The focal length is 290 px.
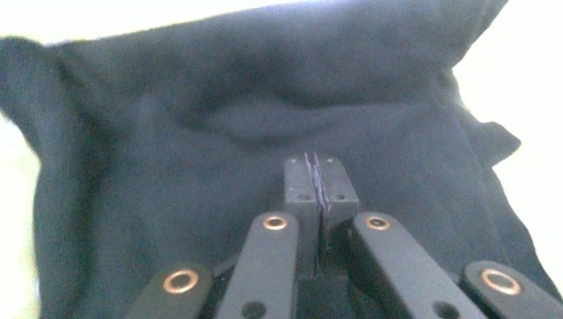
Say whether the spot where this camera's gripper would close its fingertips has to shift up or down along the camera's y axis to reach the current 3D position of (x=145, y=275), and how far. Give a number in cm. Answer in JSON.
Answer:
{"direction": "down", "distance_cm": 3.7}

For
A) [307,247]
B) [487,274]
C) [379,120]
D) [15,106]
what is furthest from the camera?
[379,120]

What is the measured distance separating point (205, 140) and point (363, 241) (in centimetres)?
9.7

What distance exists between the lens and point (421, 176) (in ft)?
0.493

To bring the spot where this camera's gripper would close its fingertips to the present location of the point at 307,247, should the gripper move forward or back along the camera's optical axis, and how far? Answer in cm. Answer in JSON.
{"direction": "back", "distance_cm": 3.0}

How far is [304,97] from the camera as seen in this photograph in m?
0.161

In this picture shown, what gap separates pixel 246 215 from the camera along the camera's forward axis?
0.415ft

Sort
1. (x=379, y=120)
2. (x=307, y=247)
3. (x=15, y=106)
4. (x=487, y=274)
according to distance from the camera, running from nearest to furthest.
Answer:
(x=487, y=274)
(x=307, y=247)
(x=15, y=106)
(x=379, y=120)

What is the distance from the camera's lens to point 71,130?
11.3cm

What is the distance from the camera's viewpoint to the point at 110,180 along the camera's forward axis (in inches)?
4.92

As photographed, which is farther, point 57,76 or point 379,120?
point 379,120

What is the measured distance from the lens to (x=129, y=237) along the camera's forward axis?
0.380ft

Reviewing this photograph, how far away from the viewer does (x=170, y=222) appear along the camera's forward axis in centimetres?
11.8

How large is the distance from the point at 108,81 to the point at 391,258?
133 millimetres

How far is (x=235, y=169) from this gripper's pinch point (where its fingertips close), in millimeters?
39

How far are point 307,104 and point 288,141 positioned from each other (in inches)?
1.01

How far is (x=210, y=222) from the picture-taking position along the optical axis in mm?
121

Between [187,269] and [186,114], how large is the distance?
0.309 ft

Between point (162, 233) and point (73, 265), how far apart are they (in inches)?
1.26

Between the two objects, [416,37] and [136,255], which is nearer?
[136,255]

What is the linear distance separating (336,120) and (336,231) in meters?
0.093

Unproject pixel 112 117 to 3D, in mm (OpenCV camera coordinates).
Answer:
(-77, -19, 130)

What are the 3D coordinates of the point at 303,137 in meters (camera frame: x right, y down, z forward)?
(0.012, -0.012, 0.156)

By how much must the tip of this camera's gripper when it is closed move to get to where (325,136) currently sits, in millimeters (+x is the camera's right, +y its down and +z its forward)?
(15, -20, 45)

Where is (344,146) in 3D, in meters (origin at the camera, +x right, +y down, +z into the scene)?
(0.034, -0.007, 0.155)

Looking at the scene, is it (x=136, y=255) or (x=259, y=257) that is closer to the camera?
(x=259, y=257)

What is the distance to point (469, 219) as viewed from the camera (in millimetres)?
145
